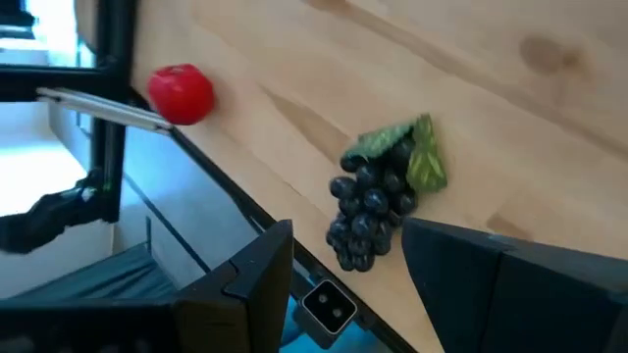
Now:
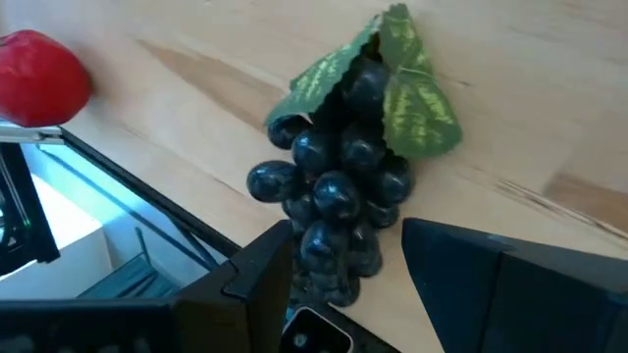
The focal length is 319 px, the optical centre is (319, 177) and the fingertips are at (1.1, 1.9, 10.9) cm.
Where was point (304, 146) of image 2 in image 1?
[364, 172]
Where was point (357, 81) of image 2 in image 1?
[398, 146]
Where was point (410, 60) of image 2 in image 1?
[426, 141]
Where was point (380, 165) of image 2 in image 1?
[401, 190]
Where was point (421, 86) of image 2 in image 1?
[430, 154]
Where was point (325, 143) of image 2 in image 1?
[375, 173]
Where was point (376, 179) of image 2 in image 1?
[397, 198]
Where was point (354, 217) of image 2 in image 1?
[383, 215]
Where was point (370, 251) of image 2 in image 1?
[386, 238]
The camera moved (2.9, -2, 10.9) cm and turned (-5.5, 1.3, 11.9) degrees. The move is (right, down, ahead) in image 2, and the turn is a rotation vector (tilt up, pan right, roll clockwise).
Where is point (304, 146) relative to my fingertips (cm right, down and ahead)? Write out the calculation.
In image 1: (364, 172)
Lens distortion: small
Without the rotation = (364, 172) rotated by (5.5, -1.3, -11.9) degrees = (352, 133)
Shift in x = 352 - 304 = 48 px
Pixels from centre = 352 - 319 = 33 px
Depth = (focal length * move right - pixels from centre * move ahead) / shift = (319 * 2.9 - 33 * 10.9) / 48 = (925.1 - 359.7) / 48 = 565.4 / 48 = 11.8 cm
Right of the camera = (x - centre x) * depth / focal length = (304 - 319) * 11.8 / 319 = -0.6 cm
Down from the camera = (y - centre y) * depth / focal length = (146 - 177) * 11.8 / 319 = -1.1 cm
Offset = (right, down, depth) - fingertips = (-0.6, -1.1, 11.8) - (1.1, 1.9, 10.9) = (-1.7, -3.0, 0.9) cm
Would the fingertips close on that exact spot? no
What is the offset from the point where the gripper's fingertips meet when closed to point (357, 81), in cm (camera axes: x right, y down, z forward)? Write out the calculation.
In image 1: (398, 146)
Lens distortion: small
Without the rotation = (398, 146) rotated by (5.5, -1.3, -11.9) degrees = (380, 100)
Shift in x = 380 - 357 = 23 px
Pixels from centre = 380 - 319 = 61 px
Depth = (focal length * move right - pixels from centre * move ahead) / shift = (319 * 2.9 - 61 * 10.9) / 23 = (925.1 - 664.9) / 23 = 260.2 / 23 = 11.3 cm
Right of the camera = (x - centre x) * depth / focal length = (357 - 319) * 11.3 / 319 = 1.3 cm
Down from the camera = (y - centre y) * depth / focal length = (81 - 177) * 11.3 / 319 = -3.4 cm
Offset = (right, down, depth) - fingertips = (1.3, -3.4, 11.3) - (1.1, 1.9, 10.9) = (0.2, -5.3, 0.4) cm
Would the fingertips close on that exact spot? no
